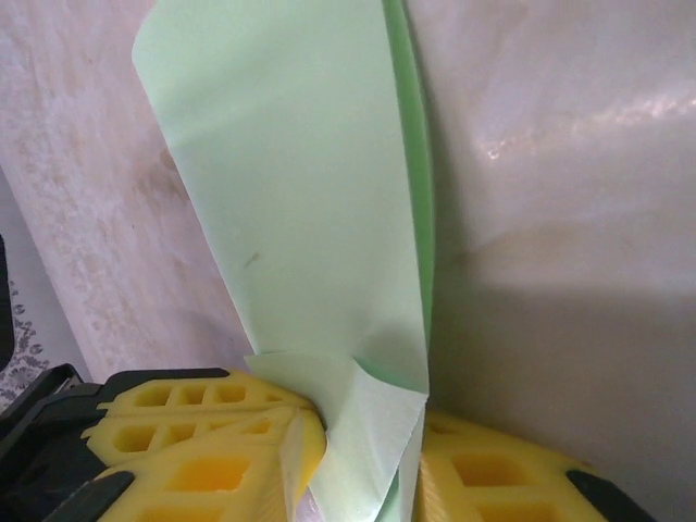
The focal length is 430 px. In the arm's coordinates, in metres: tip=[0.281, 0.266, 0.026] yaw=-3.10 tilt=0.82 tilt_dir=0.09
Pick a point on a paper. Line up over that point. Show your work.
Paper: at (272, 92)
Going straight down, the gripper lands at: (380, 405)
Offset right in the image ≈ -0.036 m
Offset up in the image ≈ 0.065 m
Image right, in the arm's axes = (cos(yaw), sin(yaw)) = (cos(-3.10), sin(-3.10)) = (-0.999, -0.042)
Image up, in the arm's axes = (-sin(yaw), cos(yaw)) = (0.042, -0.999)
Move = offset right × image right + offset up × image up = -0.036 × (-0.999, -0.042) + 0.065 × (0.042, -0.999) = (0.039, -0.063) m
New position = tip + move = (0.281, 0.266) + (0.039, -0.063) = (0.320, 0.203) m
Distance to move = √(0.039² + (-0.063)²) = 0.074 m
Lined up before the move (within 0.02 m)? 0.074 ≥ 0.02, so no
